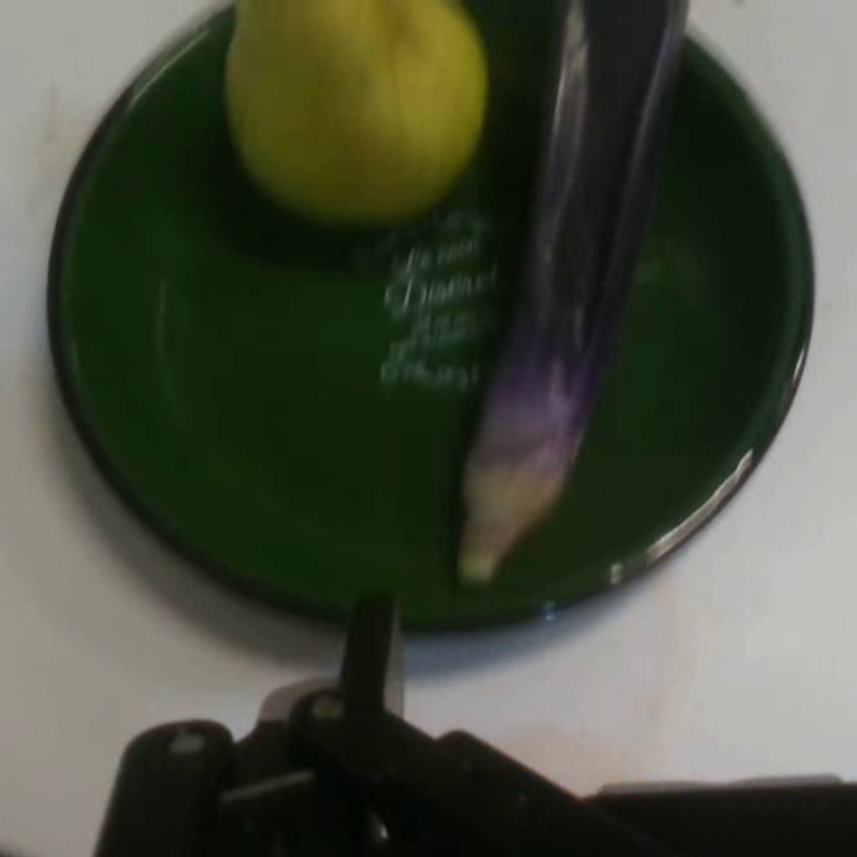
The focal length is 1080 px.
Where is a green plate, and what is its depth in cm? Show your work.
Pixel: (218, 409)
Edges: (51, 329), (813, 306)
Size in pixels = √((813 − 51)² + (329 − 306)²) = 762 px
True size ≈ 21.9 cm
Distance from the camera = focal length × true size ÷ size in pixels = 1080 × 21.9 ÷ 762 = 31.0 cm
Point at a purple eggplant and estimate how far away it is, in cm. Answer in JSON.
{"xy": [575, 306], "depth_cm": 31.2}
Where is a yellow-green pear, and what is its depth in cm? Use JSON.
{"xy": [356, 99], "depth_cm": 30.4}
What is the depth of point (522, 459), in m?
0.30
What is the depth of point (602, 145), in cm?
31.5
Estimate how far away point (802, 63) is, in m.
0.38
